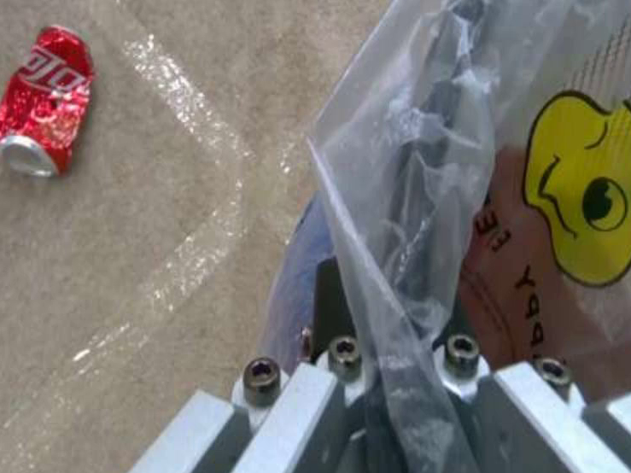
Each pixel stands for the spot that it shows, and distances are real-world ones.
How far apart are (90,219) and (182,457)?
17.59 inches

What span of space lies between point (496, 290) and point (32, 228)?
1.495 feet

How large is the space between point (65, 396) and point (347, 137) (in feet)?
1.288

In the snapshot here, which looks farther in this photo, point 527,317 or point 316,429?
point 527,317

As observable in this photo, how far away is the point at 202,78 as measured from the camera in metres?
0.548

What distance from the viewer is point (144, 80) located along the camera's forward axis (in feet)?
1.749

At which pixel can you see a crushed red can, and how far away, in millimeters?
[43,103], 479 millimeters

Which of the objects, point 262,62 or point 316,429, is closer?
point 316,429

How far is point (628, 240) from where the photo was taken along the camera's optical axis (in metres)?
0.176

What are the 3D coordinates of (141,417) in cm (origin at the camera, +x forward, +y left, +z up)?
(39.9, 16.4, -12.9)

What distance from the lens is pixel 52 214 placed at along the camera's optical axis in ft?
1.495

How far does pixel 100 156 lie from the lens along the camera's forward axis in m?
0.487

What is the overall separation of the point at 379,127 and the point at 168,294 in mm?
378

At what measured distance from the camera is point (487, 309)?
201 mm

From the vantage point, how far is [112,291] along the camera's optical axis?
17.19 inches

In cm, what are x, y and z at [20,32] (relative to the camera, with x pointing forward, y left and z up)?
(53.0, 35.8, 18.6)

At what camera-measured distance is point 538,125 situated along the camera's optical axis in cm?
17.1
